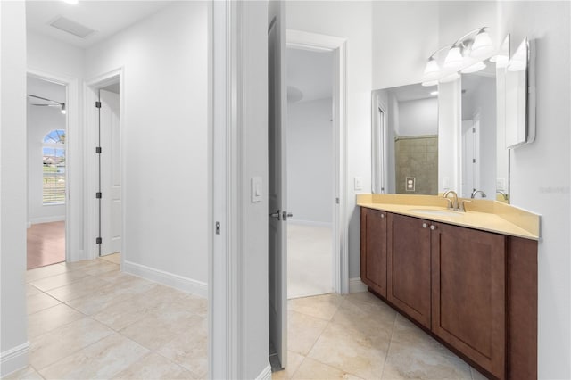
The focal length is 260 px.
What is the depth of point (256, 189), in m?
1.305
